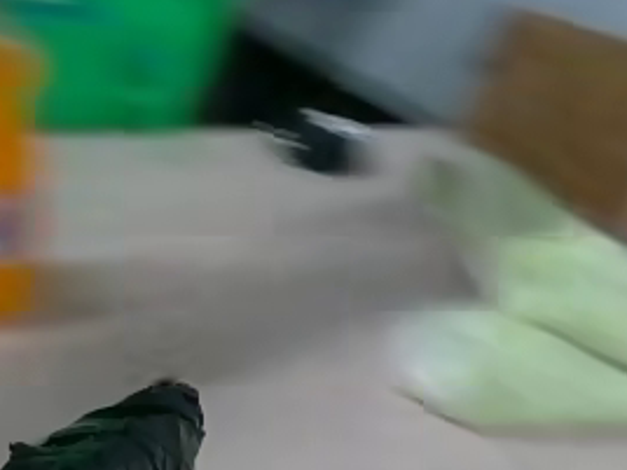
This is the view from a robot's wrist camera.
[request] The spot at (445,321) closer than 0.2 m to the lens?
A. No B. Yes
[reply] A. No
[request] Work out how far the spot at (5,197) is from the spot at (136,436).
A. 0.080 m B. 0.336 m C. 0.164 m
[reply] B. 0.336 m
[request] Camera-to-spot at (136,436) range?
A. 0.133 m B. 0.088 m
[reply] B. 0.088 m
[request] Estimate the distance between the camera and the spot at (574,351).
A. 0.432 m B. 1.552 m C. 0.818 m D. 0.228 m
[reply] A. 0.432 m
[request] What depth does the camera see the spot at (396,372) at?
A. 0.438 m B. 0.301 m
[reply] A. 0.438 m
